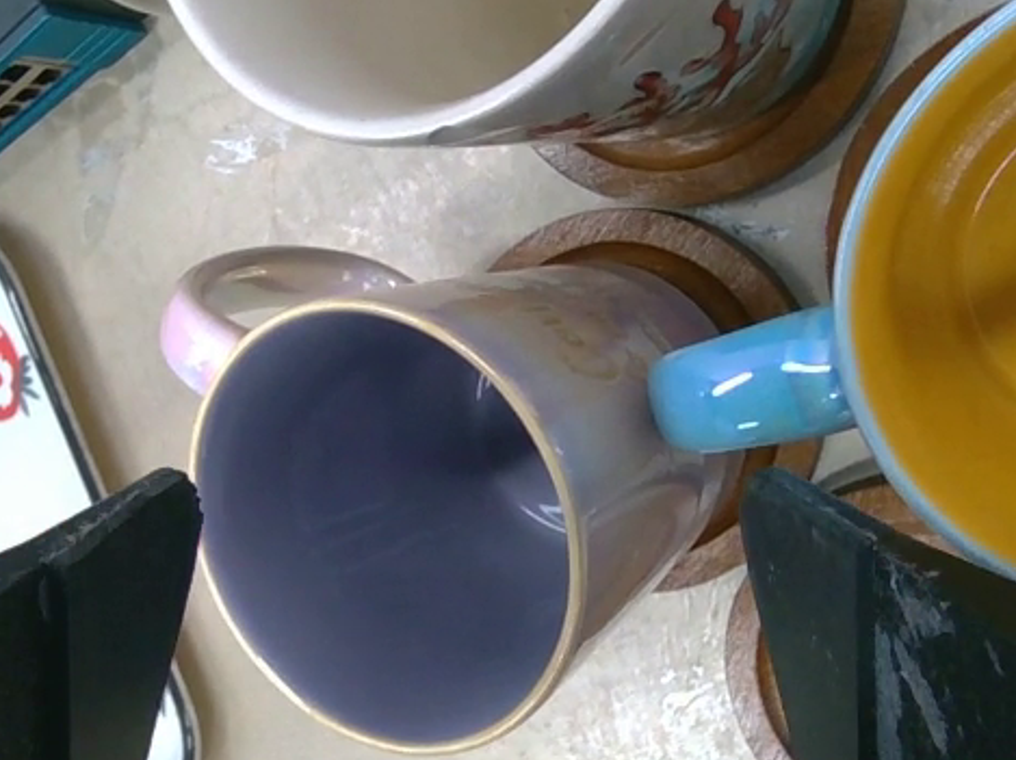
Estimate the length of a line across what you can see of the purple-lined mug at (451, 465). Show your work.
Physical size ≈ 8.4 cm
Opposite edges: (451, 280), (451, 750)
Size in the image = 750 - 280 = 470 px
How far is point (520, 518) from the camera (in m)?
0.265
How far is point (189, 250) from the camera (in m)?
0.350
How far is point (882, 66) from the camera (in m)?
0.226
